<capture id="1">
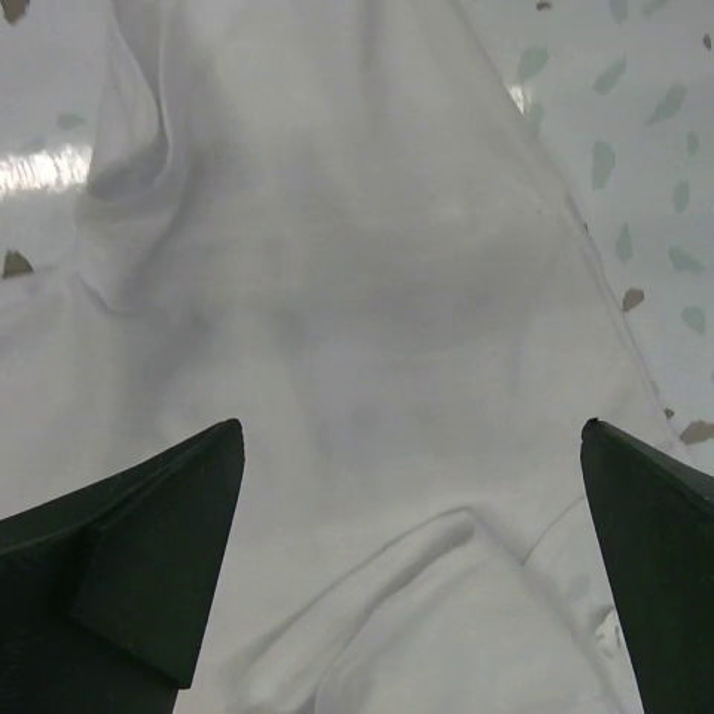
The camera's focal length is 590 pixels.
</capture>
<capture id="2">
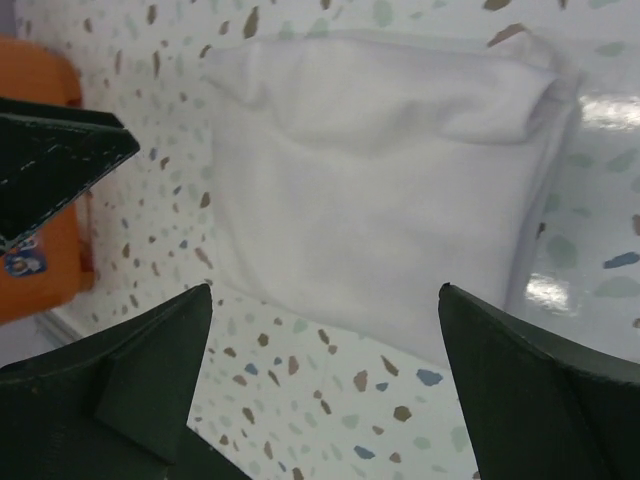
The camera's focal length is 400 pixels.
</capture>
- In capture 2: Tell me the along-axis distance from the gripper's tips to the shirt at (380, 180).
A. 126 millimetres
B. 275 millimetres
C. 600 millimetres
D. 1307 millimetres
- A
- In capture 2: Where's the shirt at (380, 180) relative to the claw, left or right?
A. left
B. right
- B
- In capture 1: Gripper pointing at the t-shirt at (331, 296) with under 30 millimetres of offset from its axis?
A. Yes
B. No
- B
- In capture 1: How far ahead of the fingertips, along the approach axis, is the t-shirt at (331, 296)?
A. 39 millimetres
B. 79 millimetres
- B
